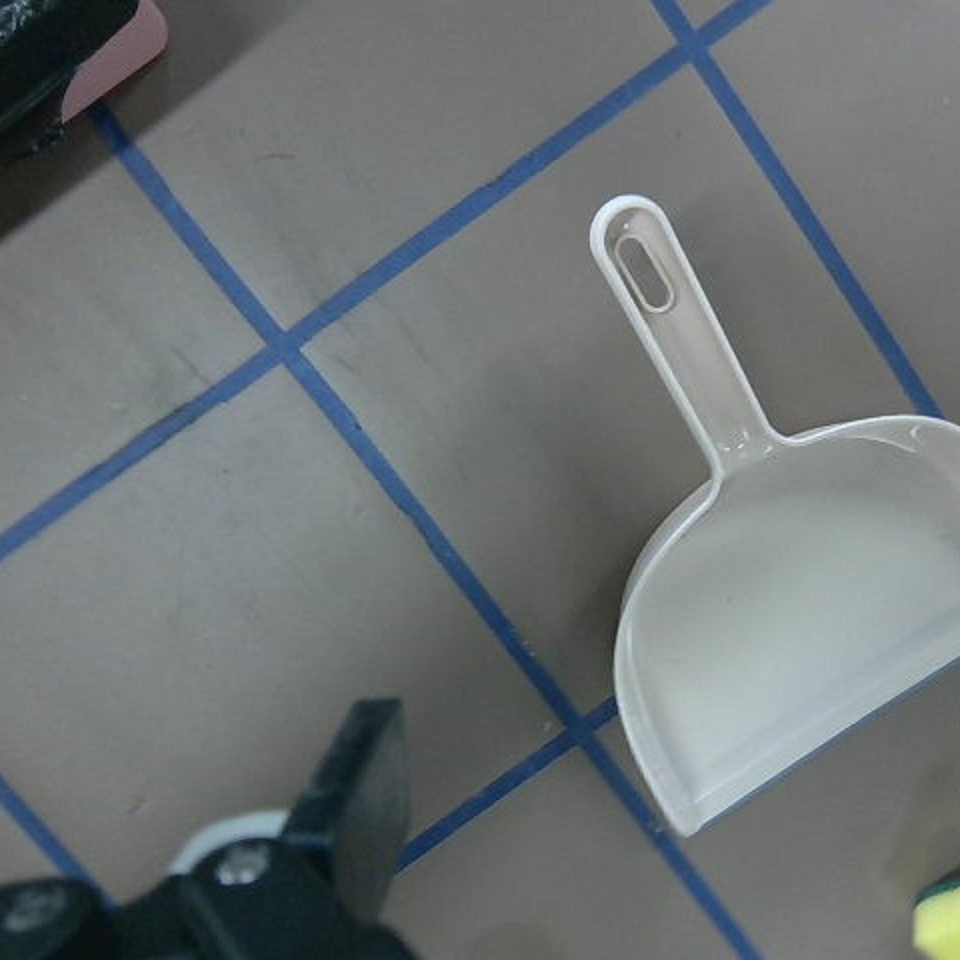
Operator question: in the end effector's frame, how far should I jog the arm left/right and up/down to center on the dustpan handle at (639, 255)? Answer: Left: 0.009 m / up: 0.084 m
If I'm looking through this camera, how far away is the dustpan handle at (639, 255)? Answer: 0.454 m
